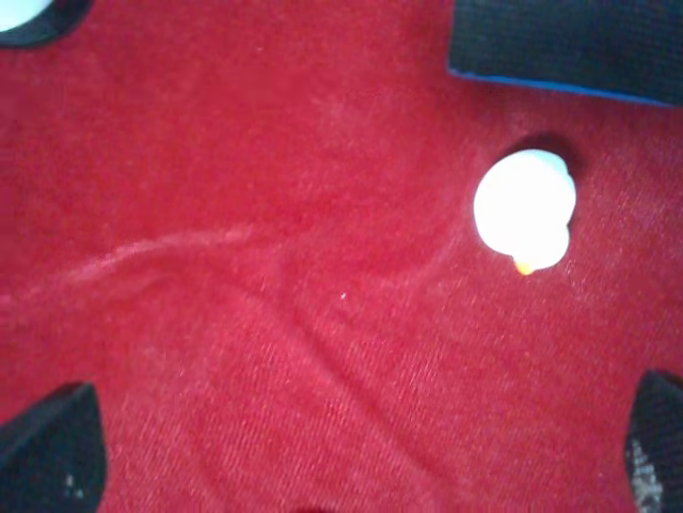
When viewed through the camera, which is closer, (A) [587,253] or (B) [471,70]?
(B) [471,70]

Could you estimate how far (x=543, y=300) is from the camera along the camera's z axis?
321mm

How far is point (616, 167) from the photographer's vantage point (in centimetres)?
31.0

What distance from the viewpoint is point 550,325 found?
12.70 inches

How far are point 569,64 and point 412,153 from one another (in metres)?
0.078

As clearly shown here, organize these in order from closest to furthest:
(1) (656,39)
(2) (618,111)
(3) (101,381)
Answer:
1. (1) (656,39)
2. (2) (618,111)
3. (3) (101,381)

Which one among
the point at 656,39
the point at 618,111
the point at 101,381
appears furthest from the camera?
the point at 101,381

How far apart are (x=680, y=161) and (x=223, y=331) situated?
0.772 ft

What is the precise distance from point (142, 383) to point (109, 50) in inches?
6.47

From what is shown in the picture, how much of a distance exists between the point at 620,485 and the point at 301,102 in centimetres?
25.0

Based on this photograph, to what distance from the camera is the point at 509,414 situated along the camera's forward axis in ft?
1.081

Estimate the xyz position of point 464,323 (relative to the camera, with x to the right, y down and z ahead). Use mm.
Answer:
(62, 34, 324)

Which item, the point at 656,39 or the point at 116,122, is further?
the point at 116,122

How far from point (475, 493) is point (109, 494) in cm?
19.2

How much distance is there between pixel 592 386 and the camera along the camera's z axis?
326mm

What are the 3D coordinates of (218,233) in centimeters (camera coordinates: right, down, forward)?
(-6.0, -1.0, 32.0)

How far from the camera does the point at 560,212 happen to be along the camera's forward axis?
28.1cm

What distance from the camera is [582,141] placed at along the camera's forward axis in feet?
1.015

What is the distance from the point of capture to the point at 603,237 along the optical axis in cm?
31.5

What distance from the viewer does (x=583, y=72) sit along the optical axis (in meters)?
0.283

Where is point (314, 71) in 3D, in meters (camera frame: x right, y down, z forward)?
(-0.013, -0.086, 0.308)

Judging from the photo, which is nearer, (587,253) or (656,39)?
(656,39)

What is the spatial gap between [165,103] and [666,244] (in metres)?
0.249
